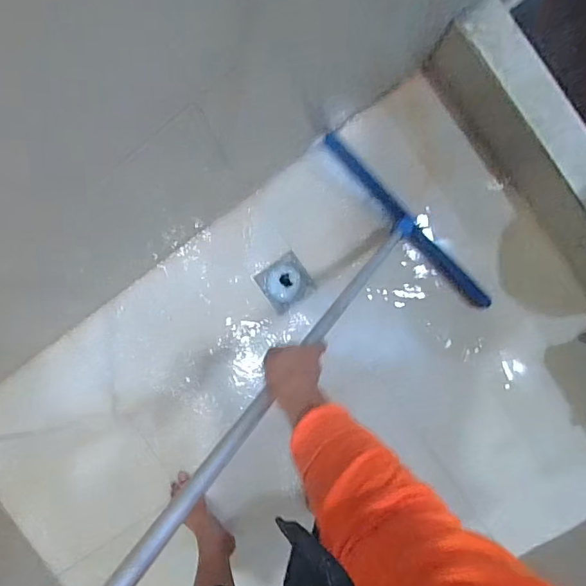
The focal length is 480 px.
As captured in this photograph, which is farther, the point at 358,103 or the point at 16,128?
the point at 358,103

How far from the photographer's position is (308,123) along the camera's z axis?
47.54 inches

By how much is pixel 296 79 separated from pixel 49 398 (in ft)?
3.368

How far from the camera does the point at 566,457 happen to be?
130.9 centimetres

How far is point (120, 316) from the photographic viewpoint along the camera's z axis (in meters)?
1.191

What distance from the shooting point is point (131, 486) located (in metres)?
1.198

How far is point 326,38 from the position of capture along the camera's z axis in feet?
3.761

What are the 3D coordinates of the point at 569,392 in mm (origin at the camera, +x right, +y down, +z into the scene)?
(732, 272, 1342)

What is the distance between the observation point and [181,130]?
1.158m

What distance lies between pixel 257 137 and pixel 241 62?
16.1 cm

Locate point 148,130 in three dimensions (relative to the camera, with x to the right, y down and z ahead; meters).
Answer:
(-0.345, -0.380, 1.140)

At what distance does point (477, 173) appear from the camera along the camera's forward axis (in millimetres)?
1160

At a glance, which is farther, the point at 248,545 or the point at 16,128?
the point at 248,545

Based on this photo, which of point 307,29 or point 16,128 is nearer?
point 16,128

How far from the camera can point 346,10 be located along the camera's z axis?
1128 millimetres

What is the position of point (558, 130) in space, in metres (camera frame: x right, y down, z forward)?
(0.505, -0.306, 1.020)

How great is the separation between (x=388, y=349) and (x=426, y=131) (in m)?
0.530

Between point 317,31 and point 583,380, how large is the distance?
3.514 ft

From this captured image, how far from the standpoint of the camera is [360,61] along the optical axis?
1.172m

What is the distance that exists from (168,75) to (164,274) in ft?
1.497

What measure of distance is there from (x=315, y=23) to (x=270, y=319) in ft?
2.220
